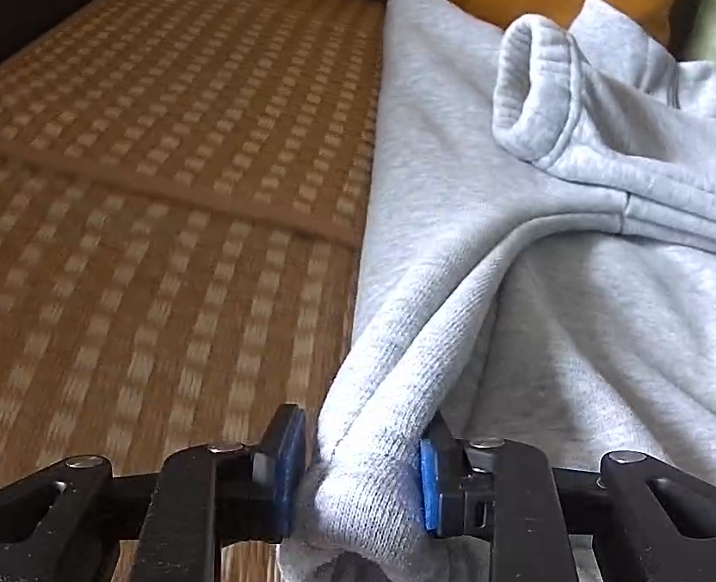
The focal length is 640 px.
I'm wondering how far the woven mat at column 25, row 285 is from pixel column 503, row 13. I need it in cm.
49.6

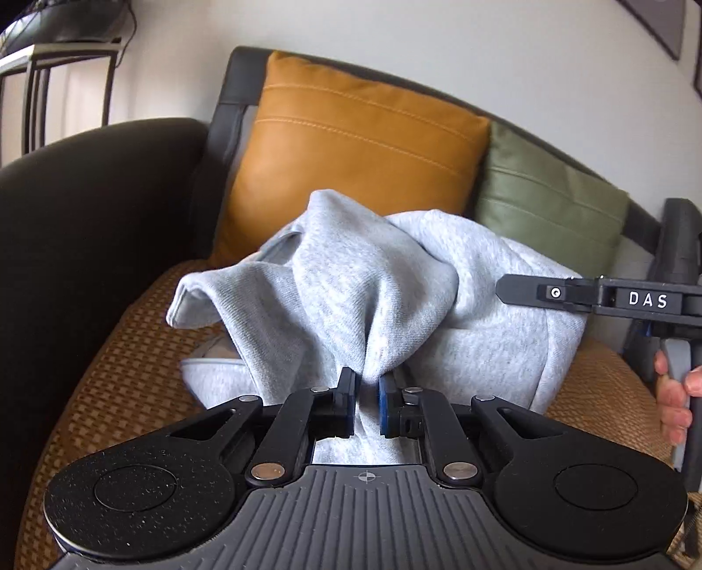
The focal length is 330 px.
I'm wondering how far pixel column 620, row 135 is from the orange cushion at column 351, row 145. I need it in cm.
78.5

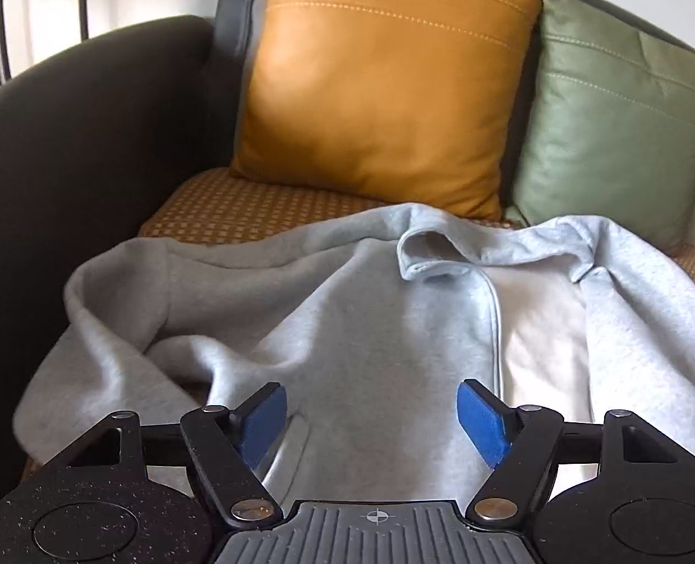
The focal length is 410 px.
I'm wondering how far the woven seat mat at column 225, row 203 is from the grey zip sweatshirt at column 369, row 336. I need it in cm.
32.1

